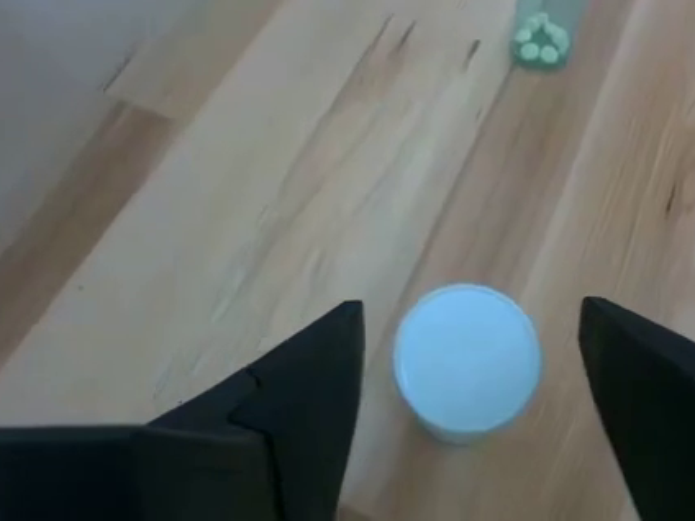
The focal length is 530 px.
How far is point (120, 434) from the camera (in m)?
0.036
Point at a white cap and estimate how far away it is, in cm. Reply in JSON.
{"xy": [466, 361], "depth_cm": 9.3}
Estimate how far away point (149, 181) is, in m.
0.182
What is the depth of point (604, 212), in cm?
17.4
